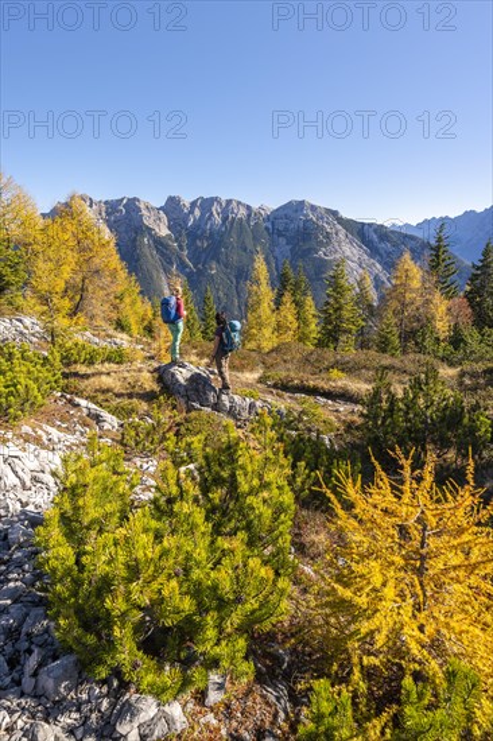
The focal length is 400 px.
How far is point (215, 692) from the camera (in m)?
3.332
